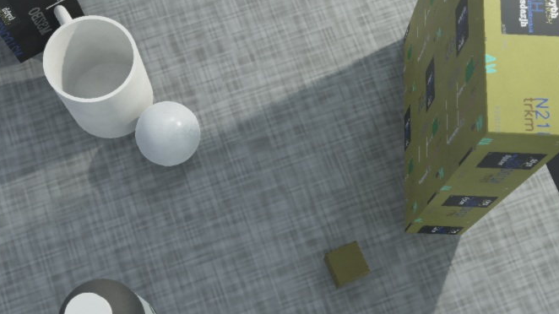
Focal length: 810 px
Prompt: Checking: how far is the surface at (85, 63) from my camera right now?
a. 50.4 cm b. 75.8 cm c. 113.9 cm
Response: b. 75.8 cm

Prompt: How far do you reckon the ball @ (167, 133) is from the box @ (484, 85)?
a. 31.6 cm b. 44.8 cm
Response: a. 31.6 cm

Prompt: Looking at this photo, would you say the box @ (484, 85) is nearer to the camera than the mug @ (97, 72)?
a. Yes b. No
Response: a. Yes

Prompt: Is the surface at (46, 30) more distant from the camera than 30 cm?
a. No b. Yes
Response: b. Yes

